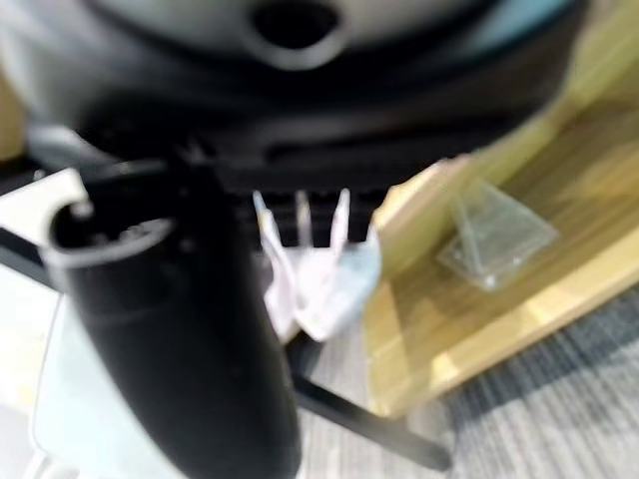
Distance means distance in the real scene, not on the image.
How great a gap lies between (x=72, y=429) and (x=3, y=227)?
1.648ft

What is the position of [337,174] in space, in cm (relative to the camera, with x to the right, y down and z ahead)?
(0.4, -1.5, 6.1)

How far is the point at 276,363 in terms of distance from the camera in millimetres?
66

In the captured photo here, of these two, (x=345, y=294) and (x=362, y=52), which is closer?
(x=362, y=52)

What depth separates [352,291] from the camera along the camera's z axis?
18.2cm

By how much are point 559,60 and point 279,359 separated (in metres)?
0.076

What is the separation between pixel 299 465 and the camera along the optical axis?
8.3 cm

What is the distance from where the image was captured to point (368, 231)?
0.167 meters

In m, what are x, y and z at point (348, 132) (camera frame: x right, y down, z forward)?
(0.005, -0.019, 0.050)

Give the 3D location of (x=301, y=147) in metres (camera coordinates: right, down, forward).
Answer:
(-0.003, -0.018, 0.053)

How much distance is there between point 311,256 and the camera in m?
0.226

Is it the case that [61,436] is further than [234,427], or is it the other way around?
[61,436]

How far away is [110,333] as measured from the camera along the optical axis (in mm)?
49

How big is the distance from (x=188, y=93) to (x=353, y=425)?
14.27 inches

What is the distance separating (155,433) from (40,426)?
0.744 meters

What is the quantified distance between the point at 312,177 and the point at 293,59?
0.022 meters

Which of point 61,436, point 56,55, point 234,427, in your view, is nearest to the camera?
point 56,55

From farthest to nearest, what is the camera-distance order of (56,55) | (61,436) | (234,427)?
(61,436)
(234,427)
(56,55)

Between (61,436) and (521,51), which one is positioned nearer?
(521,51)

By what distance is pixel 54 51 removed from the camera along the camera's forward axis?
0.040m

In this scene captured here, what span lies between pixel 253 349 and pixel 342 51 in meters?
0.053

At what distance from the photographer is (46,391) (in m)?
0.548

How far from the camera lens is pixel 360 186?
66mm
